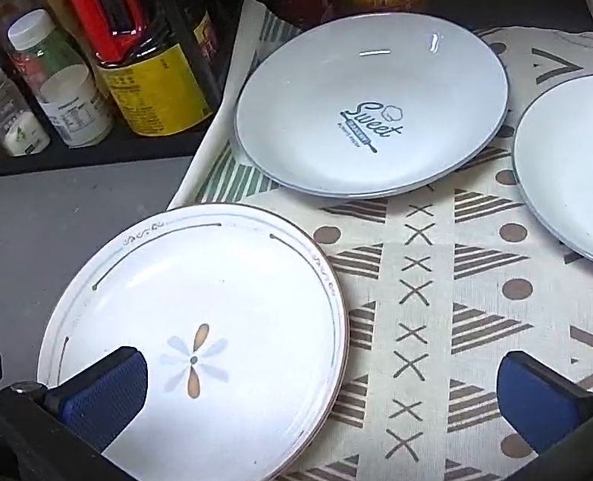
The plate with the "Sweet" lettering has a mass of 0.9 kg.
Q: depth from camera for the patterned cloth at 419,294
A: Its depth is about 32.6 centimetres.
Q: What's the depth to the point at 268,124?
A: 42.0 centimetres or so.
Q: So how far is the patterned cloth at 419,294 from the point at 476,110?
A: It's about 14.4 centimetres.
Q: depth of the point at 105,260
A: Around 37.1 centimetres.
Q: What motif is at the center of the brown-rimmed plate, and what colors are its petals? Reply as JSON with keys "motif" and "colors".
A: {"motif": "flower", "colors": ["brown", "light blue"]}
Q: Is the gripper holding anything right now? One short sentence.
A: No, the jaws are open with nothing gripped between them.
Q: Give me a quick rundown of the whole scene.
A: Three light-colored plates, one cut off by the right edge, sit on and around a beige cloth with brown geometric prints. Bottles and jars stand on a dark shelf at the upper left. Two blue-padded gripper fingers show at the bottom corners.
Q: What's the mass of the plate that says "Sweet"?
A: 0.9 kg
